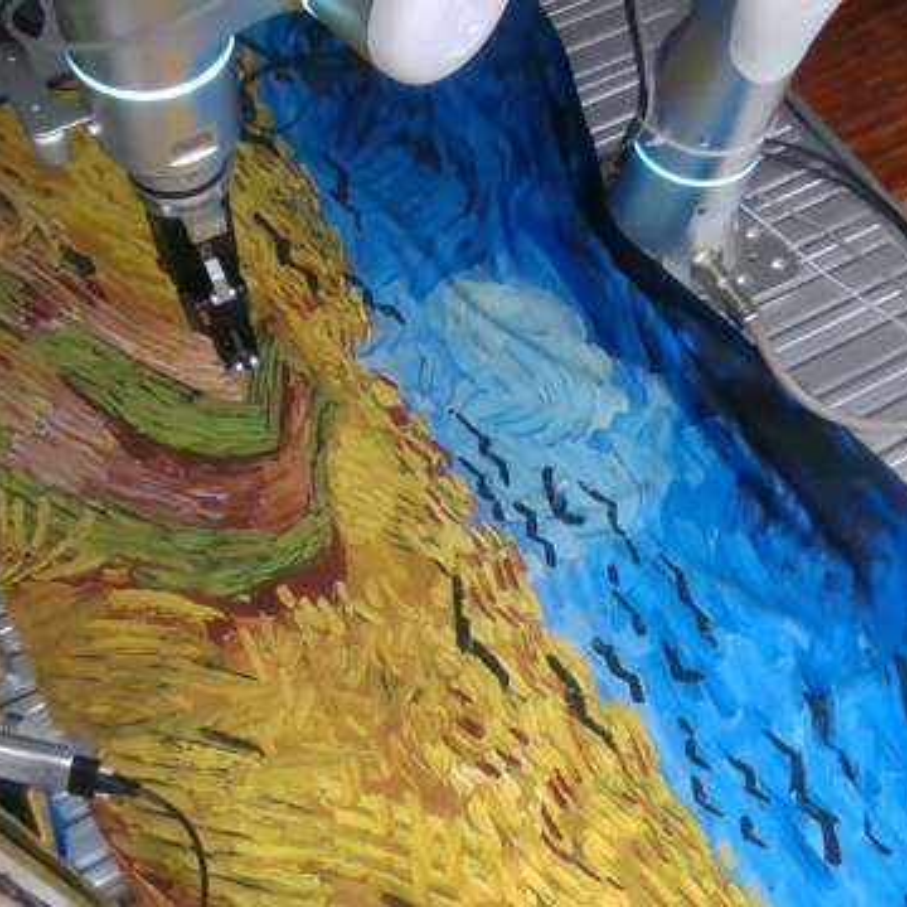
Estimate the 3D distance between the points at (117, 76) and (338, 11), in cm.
13.4
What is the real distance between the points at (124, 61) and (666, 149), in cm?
57.2
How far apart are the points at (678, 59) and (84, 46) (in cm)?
54.4
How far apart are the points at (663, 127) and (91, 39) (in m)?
0.575
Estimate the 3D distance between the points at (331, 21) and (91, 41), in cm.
13.3
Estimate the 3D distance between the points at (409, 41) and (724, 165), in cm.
52.6
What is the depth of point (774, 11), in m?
0.886
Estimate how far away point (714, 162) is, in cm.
105.3
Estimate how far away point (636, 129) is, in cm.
109.1
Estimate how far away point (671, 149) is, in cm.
105.6
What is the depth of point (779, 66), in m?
0.963
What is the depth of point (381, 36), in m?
0.624
